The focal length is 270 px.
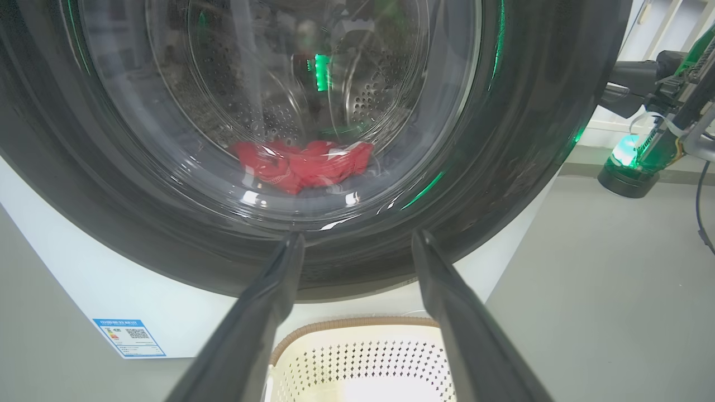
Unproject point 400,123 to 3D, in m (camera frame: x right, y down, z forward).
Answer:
(0.046, -0.076, 0.294)

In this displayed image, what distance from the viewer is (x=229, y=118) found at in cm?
30.6

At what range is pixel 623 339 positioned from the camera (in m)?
0.528

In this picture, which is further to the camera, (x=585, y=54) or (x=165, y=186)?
(x=165, y=186)

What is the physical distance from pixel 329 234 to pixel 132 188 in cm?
18.6

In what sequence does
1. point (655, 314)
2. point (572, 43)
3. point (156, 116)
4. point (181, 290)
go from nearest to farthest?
point (572, 43), point (156, 116), point (181, 290), point (655, 314)

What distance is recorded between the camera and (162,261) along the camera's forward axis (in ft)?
0.874

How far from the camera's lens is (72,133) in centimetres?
20.3

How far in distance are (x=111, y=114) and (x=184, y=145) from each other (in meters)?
0.066

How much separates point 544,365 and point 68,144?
0.718m

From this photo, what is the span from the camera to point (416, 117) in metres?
0.280

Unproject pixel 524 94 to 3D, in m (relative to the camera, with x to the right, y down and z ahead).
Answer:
(0.131, -0.079, 0.214)

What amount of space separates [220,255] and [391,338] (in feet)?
0.894

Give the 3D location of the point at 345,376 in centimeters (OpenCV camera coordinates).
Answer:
(-2.0, 28.8, 43.1)

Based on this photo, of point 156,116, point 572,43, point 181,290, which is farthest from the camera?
point 181,290

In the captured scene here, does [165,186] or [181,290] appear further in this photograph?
[181,290]

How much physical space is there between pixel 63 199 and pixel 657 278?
44.95 inches

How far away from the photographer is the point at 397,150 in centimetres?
30.0

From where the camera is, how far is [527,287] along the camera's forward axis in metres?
0.627

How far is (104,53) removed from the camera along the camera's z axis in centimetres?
20.6

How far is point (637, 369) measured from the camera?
0.474m

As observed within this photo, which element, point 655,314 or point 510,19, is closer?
point 510,19

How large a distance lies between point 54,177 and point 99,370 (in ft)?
1.355
